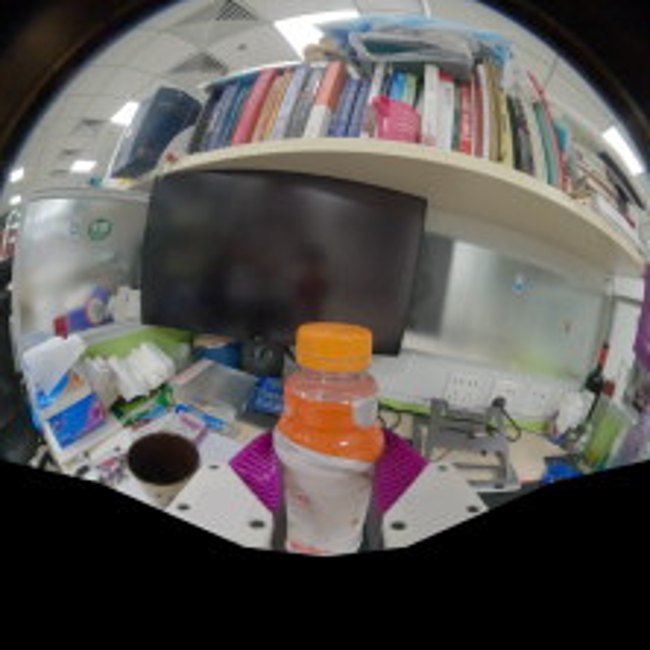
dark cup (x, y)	[165, 458]
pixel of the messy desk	[411, 431]
